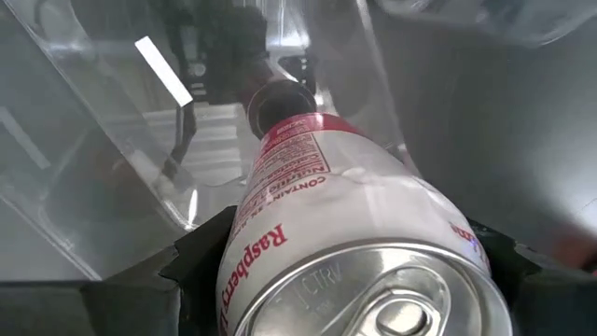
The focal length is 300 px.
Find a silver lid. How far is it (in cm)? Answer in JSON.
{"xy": [378, 289], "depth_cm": 6.8}
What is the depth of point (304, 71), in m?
0.208
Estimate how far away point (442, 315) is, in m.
0.072
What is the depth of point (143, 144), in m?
0.209
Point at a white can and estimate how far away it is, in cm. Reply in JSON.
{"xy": [334, 195], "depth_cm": 7.4}
